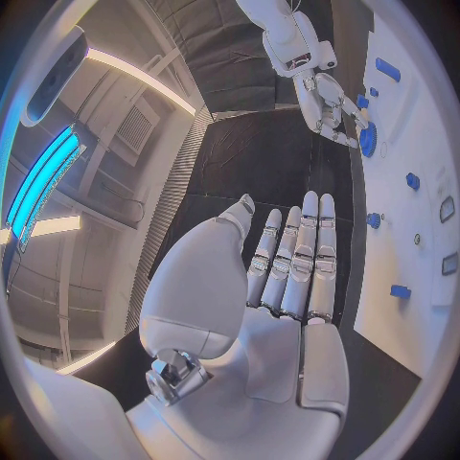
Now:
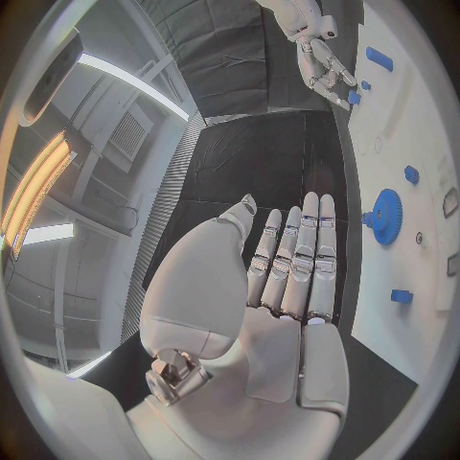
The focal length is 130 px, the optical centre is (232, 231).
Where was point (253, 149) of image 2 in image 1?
[260, 145]
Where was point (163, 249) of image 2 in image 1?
[169, 242]
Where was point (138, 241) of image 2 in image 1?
[144, 233]
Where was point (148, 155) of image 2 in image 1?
[154, 149]
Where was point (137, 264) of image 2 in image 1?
[143, 257]
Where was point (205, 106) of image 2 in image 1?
[212, 102]
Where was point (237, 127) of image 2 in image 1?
[244, 123]
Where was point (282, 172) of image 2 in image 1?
[288, 170]
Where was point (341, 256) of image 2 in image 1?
[345, 254]
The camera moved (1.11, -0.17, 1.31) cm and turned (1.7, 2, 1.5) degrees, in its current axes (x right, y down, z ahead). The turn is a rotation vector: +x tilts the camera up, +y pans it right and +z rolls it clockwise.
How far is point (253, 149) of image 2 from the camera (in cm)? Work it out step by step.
Same point in image 1: (260, 145)
Lens distortion: too large to triangulate
Depth ≈ 93.6 cm
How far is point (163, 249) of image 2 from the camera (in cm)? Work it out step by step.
Same point in image 1: (169, 242)
Lens distortion: too large to triangulate
Depth ≈ 102.4 cm
